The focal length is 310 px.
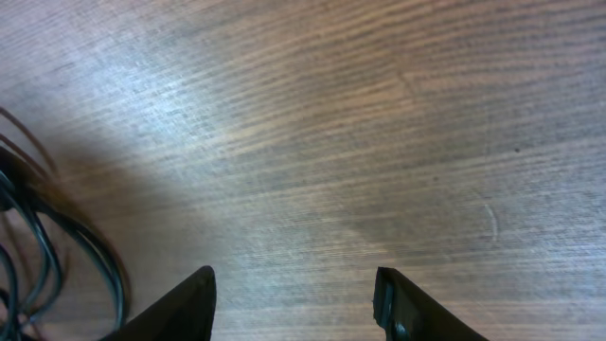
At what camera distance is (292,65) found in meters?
0.12

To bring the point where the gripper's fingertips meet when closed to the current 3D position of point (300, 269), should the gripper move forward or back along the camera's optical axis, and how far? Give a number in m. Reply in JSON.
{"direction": "forward", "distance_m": 0.055}

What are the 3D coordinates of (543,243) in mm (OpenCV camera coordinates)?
(98, 30, 122)

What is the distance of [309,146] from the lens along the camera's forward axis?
0.13 m

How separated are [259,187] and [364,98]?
0.06 meters

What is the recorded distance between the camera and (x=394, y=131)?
121 mm

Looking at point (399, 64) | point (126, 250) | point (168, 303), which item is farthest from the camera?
point (126, 250)

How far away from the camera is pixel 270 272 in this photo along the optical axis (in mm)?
153

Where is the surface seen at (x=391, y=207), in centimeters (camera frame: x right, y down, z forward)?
(3.9, 1.6, 13.0)

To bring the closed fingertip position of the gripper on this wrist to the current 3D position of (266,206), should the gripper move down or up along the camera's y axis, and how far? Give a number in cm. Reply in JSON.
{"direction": "up", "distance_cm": 1.8}

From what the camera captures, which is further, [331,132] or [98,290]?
[98,290]

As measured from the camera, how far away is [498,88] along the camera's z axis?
10.9cm

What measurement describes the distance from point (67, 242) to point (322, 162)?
0.16m

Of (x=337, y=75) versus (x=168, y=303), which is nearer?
(x=168, y=303)

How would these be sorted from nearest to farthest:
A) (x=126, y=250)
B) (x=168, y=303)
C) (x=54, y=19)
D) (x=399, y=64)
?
(x=168, y=303), (x=399, y=64), (x=54, y=19), (x=126, y=250)

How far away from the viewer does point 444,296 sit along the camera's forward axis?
138 mm

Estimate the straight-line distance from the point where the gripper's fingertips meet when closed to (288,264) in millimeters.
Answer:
57

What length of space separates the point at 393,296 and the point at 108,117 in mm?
145

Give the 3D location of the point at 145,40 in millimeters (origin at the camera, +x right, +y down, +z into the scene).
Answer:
(-66, -55, 130)

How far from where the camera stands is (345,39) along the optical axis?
0.375 feet

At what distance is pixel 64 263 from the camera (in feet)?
0.60

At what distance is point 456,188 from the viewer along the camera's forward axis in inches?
4.82

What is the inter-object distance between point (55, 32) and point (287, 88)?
0.11 meters

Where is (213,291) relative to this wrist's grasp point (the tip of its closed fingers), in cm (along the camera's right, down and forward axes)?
(-2.7, 0.3, 0.0)

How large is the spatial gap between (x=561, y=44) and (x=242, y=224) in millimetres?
141

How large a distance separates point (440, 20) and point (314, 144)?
0.06 metres
